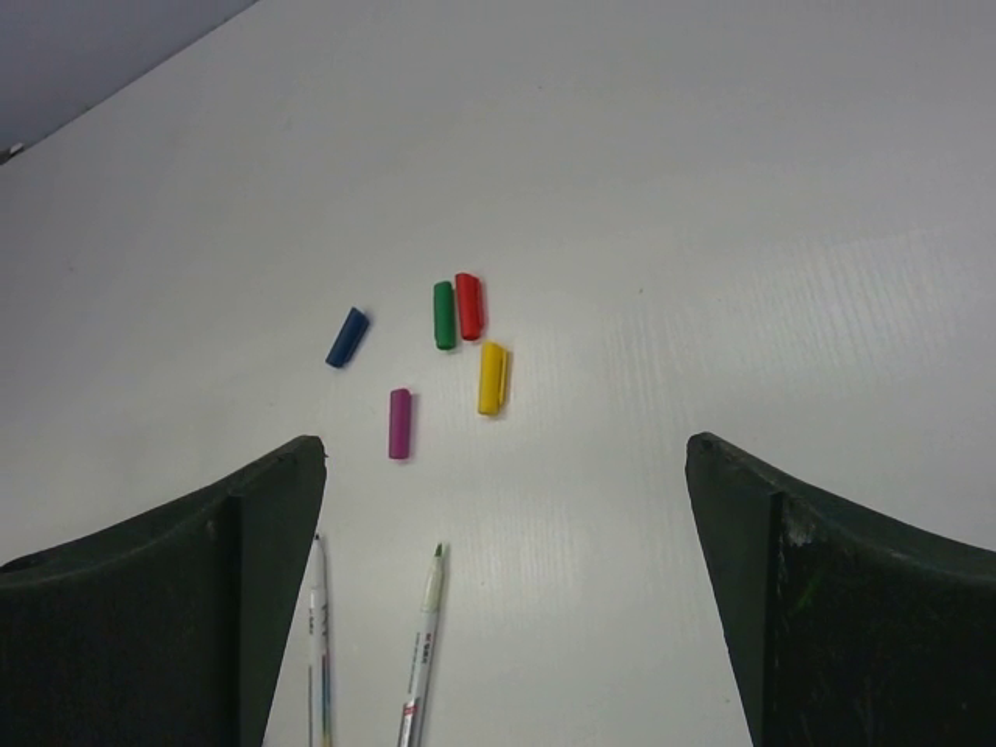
### Which of the two, the green cap at (444,304) or the blue cap at (354,327), is closer to the fingers of the gripper?
The green cap

### Camera view: the purple cap at (399,439) left or right of the gripper?
Left

### What is the current distance between the fingertips and the yellow cap at (492,354)?
7.8 inches

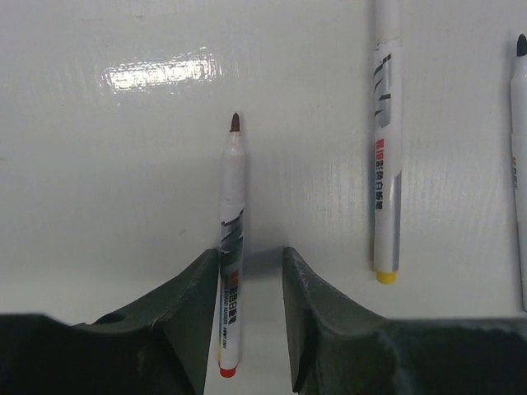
### Which of the two, the pen at (389,43) or the yellow cap at (387,279), is closer to the fingers of the gripper?
The yellow cap

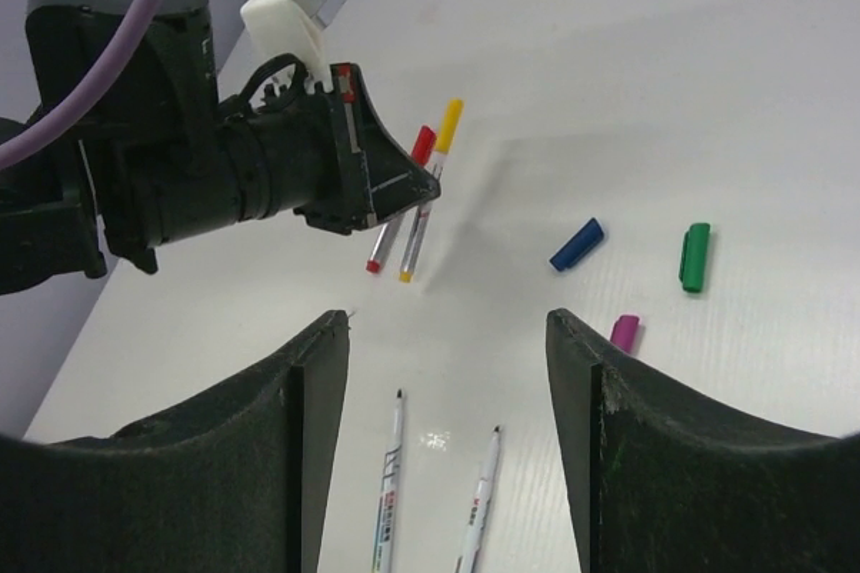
### Which of the two, the blue cap at (589,236) or the yellow cap at (439,143), is closer to the fingers of the gripper?
The blue cap

